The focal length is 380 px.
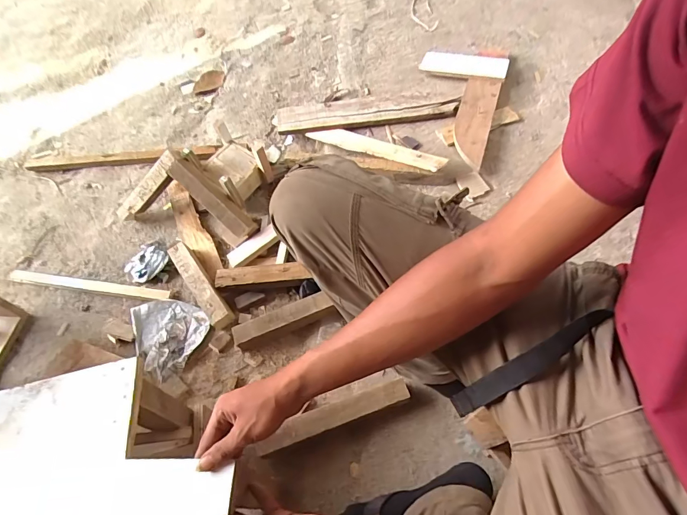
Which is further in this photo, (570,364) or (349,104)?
(349,104)

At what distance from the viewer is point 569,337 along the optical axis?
358 mm

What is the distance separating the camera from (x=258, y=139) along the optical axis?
1136mm

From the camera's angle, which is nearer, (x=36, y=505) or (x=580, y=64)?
(x=36, y=505)

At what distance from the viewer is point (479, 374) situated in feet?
1.306

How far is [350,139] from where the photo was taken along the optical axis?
1.071m

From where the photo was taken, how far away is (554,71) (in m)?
1.209

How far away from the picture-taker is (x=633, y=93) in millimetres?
226

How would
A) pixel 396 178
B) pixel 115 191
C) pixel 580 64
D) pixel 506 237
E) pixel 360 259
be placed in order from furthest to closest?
pixel 580 64, pixel 115 191, pixel 396 178, pixel 360 259, pixel 506 237

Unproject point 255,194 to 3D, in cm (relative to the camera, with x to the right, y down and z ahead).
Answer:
(-23.3, -16.7, 100.3)

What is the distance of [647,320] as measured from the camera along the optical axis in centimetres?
27.6

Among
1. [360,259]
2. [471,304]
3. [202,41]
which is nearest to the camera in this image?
[471,304]

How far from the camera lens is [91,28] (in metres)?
1.601

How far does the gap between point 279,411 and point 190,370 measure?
17.89 inches

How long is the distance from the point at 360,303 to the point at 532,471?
0.788 feet

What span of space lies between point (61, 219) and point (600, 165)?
124.2 centimetres

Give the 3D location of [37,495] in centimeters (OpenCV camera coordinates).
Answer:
(-36.1, 28.1, 44.6)

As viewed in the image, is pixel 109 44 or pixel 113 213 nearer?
pixel 113 213

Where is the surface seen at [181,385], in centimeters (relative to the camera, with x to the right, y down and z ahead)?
(-32.6, 25.8, 76.3)

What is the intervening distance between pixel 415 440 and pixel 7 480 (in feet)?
1.924

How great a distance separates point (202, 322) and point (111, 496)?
44.2 cm

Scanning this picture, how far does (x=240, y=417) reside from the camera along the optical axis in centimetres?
40.3

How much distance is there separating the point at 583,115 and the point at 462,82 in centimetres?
102.9
